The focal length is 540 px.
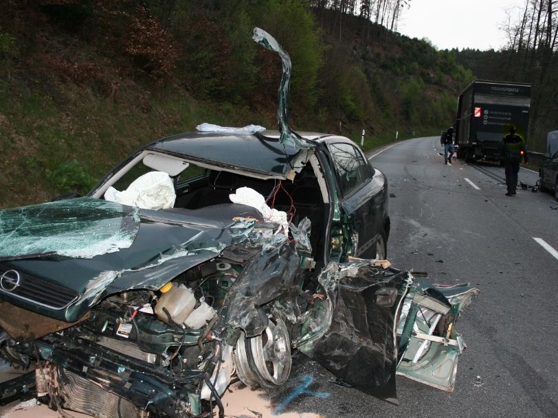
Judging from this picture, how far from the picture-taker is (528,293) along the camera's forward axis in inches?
244

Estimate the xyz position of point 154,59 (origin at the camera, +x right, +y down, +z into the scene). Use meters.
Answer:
(-3.73, -4.48, 16.30)

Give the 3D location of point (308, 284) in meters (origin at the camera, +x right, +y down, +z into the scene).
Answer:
(0.23, 0.61, 4.32)

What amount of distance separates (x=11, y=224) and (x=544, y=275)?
246 inches

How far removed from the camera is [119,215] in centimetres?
362

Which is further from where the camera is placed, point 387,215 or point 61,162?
point 61,162

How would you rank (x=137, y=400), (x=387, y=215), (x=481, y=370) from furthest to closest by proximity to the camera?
1. (x=387, y=215)
2. (x=481, y=370)
3. (x=137, y=400)

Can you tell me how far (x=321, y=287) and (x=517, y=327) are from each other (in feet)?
8.19

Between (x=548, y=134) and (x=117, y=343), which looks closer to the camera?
(x=117, y=343)

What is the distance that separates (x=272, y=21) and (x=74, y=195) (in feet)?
83.3

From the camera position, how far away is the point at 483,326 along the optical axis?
5.16 m

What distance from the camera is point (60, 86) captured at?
1229 centimetres

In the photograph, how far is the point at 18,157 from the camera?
901 cm

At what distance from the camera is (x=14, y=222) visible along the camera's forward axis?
3.52 metres

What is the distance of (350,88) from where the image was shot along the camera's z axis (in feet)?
150

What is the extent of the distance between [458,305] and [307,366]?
4.21 ft

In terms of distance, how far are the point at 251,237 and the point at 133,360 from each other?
1.06 metres

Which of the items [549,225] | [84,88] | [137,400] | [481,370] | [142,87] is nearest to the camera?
[137,400]

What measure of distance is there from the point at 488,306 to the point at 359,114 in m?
43.4

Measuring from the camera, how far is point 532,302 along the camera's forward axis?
589 cm

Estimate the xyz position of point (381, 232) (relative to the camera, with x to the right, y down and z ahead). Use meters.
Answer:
(1.17, 0.27, 6.14)

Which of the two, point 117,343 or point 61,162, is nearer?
point 117,343

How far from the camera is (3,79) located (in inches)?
415
